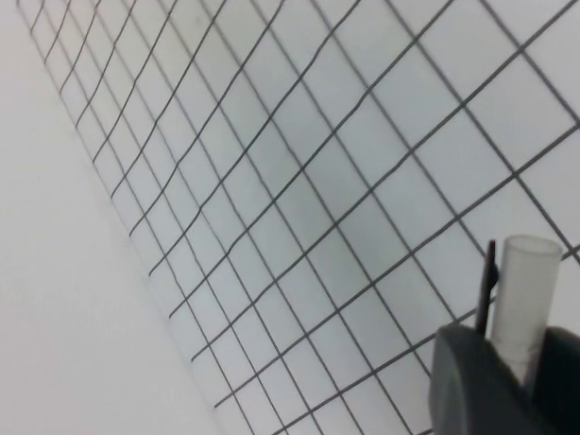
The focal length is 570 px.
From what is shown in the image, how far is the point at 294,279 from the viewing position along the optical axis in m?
0.477

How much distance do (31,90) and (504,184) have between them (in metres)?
0.542

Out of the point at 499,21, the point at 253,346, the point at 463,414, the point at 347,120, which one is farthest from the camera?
the point at 253,346

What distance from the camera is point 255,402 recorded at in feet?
1.772

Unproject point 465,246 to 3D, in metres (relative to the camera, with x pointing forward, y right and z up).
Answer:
(0.355, 0.108, -0.018)

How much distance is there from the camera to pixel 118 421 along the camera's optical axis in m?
0.505

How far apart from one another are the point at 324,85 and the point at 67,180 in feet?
1.096

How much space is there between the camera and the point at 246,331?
1.762ft

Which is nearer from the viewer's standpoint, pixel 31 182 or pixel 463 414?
pixel 463 414

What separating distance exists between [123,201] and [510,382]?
0.606 meters

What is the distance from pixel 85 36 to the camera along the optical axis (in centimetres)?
62.3

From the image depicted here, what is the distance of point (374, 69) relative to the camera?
399mm

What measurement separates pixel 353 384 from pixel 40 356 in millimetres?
274

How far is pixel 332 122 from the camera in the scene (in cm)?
43.4

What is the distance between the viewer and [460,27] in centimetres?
34.6

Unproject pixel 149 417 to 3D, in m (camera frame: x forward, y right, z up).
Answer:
(0.532, -0.131, -0.187)

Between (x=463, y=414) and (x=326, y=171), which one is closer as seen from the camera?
(x=463, y=414)
